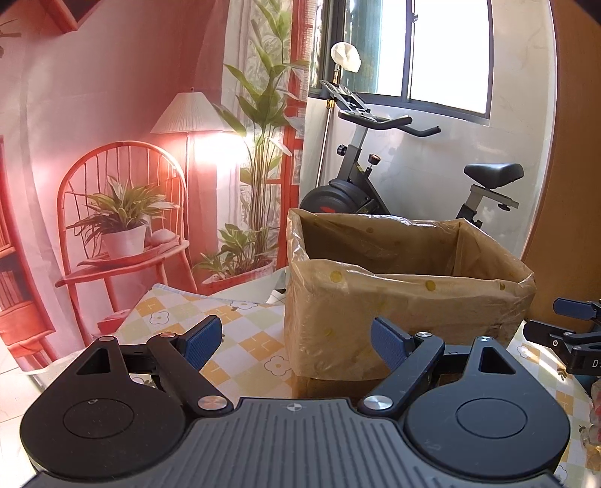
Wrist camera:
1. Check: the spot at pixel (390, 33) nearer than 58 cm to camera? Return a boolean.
false
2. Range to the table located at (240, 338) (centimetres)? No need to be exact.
Its depth is about 46 cm.
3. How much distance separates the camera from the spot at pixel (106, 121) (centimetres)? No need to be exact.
It's roughly 53 cm from the lens.
